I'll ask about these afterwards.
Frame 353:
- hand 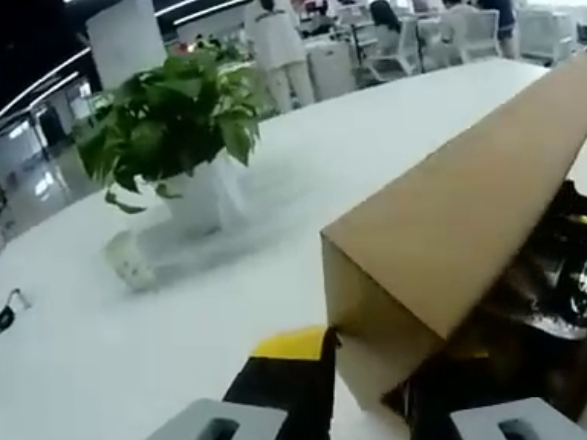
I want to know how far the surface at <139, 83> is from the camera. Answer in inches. 17.1 in
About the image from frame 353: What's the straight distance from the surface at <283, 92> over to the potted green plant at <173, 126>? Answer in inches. 96.3 in
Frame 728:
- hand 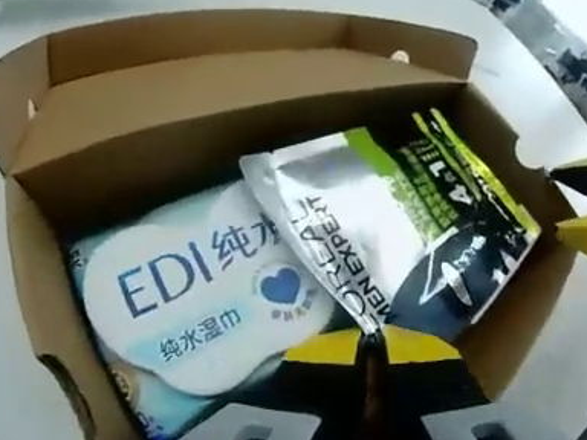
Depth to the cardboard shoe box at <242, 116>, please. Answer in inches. 5.2 in
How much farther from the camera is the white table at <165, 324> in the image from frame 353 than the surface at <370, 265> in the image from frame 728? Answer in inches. 11.1 in
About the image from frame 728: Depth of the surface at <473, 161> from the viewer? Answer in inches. 7.3 in
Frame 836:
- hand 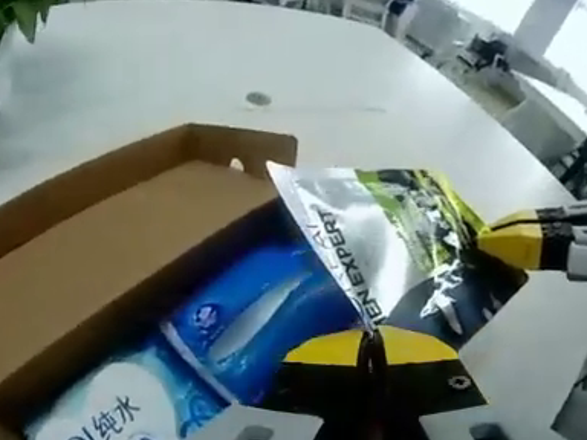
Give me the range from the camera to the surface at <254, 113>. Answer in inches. 17.9 in
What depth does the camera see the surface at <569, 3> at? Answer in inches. 101.4 in
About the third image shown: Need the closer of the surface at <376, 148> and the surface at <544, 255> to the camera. The surface at <544, 255>
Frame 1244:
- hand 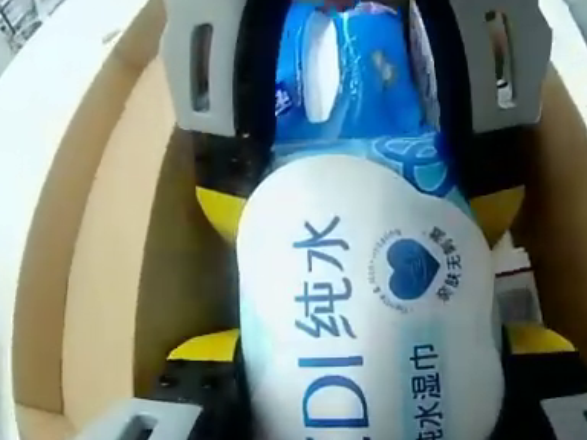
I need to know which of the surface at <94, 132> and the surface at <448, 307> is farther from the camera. The surface at <94, 132>
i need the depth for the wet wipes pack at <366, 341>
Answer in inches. 3.1 in
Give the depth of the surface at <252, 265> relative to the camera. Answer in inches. 4.0 in
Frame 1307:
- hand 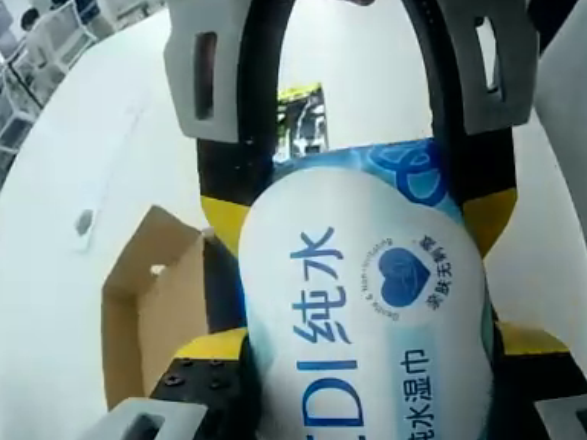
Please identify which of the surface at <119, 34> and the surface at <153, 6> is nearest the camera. The surface at <119, 34>
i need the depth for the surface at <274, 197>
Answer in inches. 4.1 in
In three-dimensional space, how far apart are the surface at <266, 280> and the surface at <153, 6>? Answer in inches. 141.5 in
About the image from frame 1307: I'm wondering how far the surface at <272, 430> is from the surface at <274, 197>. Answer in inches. 2.9 in
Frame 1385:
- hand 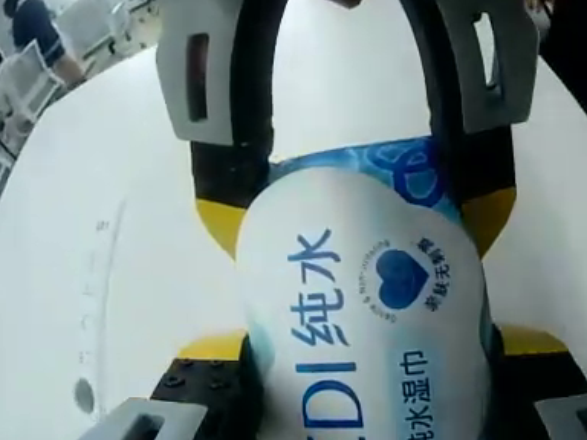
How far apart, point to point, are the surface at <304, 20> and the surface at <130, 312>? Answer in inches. 19.1 in
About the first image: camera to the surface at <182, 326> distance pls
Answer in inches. 15.8 in
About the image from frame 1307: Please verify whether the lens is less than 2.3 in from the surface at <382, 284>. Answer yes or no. No
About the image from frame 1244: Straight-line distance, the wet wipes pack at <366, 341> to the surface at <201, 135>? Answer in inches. 3.1 in
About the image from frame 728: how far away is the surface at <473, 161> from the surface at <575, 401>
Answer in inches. 10.4 in
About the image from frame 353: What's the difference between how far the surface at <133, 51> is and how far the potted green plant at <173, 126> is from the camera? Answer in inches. 152.8 in
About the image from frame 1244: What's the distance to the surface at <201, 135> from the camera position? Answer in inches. 3.9 in
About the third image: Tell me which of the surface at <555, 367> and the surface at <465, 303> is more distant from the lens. The surface at <555, 367>
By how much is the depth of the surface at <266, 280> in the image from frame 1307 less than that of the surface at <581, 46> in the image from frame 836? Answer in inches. 102.2 in
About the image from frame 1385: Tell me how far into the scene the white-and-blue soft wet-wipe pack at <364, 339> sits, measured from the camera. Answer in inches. 3.1 in
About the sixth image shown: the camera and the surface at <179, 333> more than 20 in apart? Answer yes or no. No
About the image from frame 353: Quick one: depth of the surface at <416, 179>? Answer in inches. 3.6 in
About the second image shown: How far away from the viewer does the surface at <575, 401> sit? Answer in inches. 7.3 in
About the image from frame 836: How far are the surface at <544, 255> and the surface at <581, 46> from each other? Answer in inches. 204.1 in
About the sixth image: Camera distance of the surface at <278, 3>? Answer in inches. 3.0 in
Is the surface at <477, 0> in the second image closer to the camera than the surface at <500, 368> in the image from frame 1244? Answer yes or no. No
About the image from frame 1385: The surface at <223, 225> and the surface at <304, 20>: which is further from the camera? The surface at <304, 20>
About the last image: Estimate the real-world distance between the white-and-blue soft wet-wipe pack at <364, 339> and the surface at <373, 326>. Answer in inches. 0.2 in
